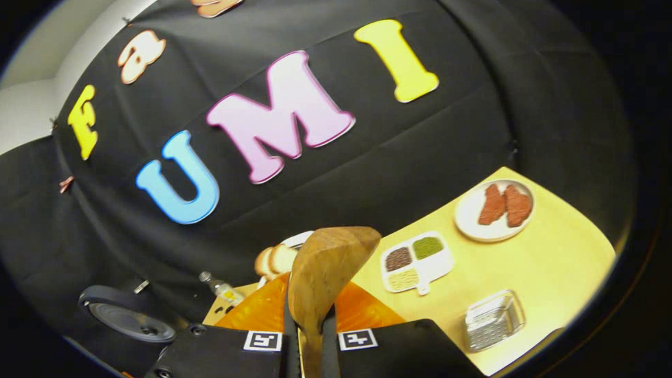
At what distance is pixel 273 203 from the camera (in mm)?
668

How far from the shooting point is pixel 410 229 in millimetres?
587

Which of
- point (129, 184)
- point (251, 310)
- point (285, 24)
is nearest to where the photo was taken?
point (251, 310)

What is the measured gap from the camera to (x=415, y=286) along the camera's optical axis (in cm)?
39.7

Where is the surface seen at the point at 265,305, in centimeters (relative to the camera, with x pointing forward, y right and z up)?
(9.4, -3.3, -6.9)

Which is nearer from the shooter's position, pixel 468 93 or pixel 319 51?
pixel 319 51

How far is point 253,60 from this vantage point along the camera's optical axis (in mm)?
509

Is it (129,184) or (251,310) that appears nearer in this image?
(251,310)

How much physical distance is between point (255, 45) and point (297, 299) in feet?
2.34

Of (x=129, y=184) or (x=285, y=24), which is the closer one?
(x=285, y=24)

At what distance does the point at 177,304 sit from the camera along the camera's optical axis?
76.5 centimetres

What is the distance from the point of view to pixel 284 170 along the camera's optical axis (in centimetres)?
63.6

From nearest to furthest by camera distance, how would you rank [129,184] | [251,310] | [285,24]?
[251,310] → [285,24] → [129,184]

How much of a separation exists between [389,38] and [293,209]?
703mm

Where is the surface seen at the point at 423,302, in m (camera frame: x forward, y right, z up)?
(0.359, 0.183, -0.255)

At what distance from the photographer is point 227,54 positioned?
0.49 meters

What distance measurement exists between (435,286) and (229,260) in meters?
0.70

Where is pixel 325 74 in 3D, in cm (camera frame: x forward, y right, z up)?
(55.0, -2.1, 37.0)

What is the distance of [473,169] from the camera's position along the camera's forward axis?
69.8cm

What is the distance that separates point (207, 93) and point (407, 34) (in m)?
0.69

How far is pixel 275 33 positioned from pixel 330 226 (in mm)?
725

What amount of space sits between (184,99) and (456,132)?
910 millimetres

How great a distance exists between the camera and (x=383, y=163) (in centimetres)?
65.7
